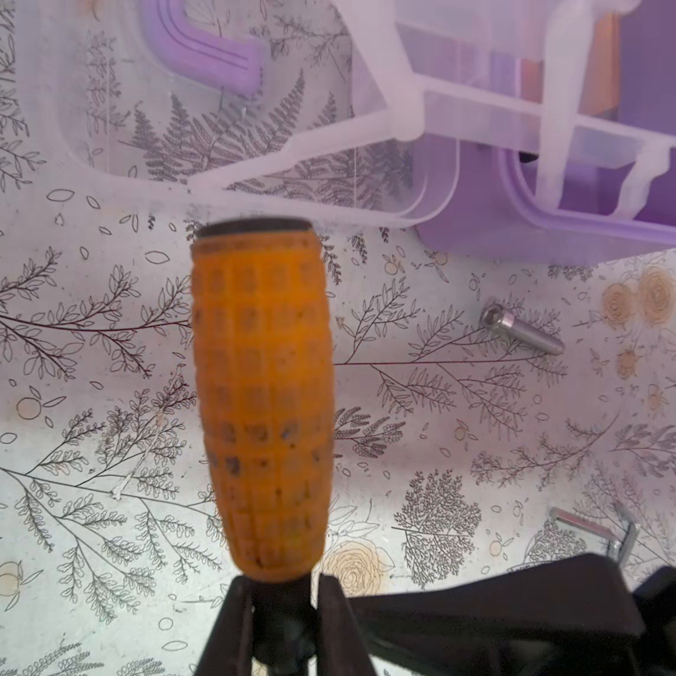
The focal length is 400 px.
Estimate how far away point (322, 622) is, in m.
0.074
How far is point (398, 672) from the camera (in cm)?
22.5
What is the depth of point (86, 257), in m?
0.175
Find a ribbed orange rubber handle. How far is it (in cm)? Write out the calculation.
Location: (261, 310)
Edge pixels: (251, 219), (283, 580)
Span in the image = √((283 − 251)² + (580 − 219)²) = 362 px
True span ≈ 6.3 cm
Depth = focal length × true span / span in the image = 400 × 6.3 / 362 = 7.0 cm
